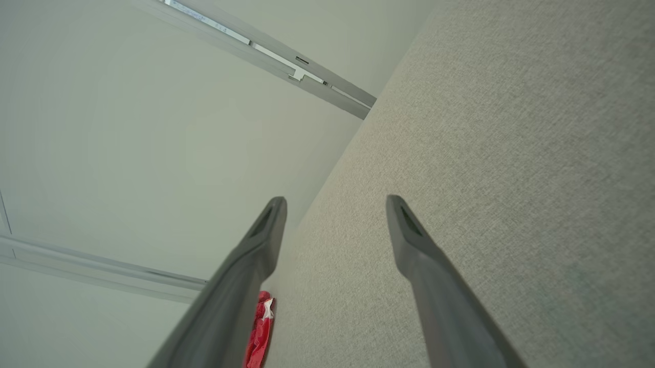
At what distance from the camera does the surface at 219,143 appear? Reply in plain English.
30 inches from the camera.
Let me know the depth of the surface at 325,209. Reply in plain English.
Somewhere near 17 inches.
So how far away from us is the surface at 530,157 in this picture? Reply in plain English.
Looks like 6 inches.
